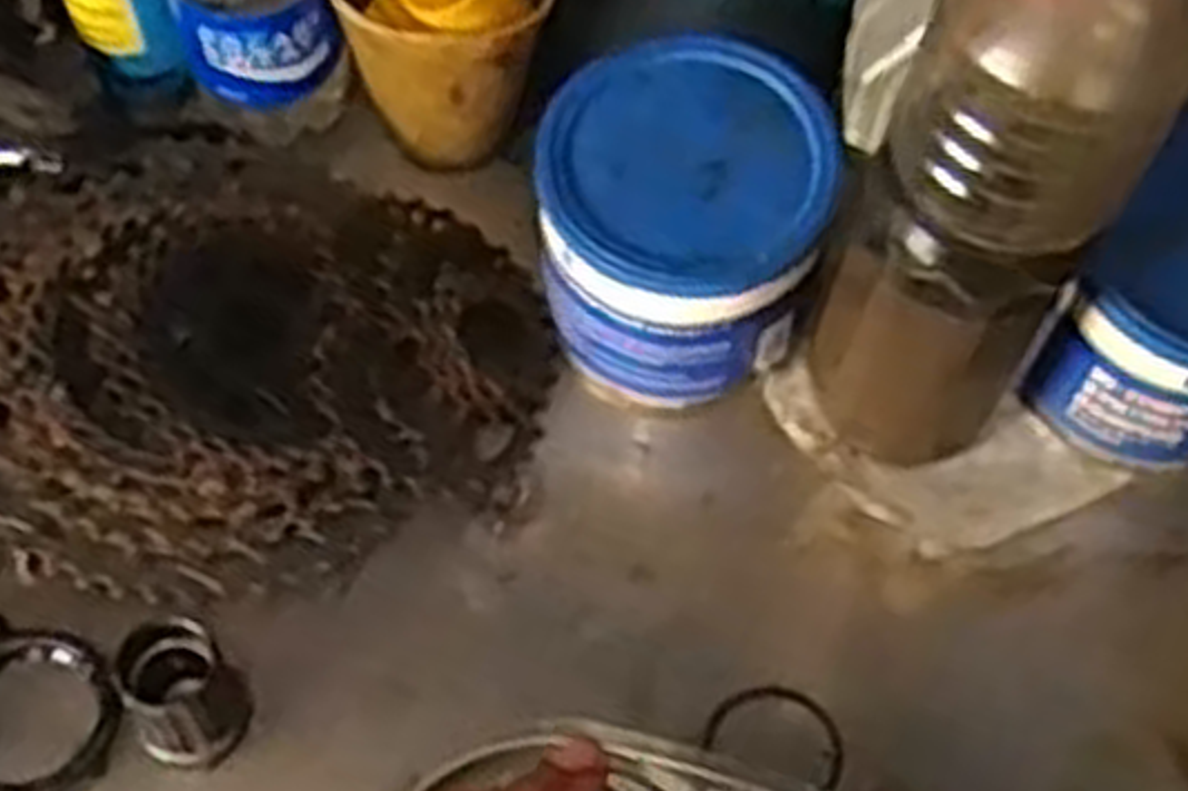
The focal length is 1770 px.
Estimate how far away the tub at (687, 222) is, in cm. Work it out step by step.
Edges: (687, 33), (687, 408)
True size ~ 13.8 cm
Size in pixels = 408 - 33 = 375 px
Depth = focal length * true size / size in pixels = 1770 * 13.8 / 375 = 65.1 cm
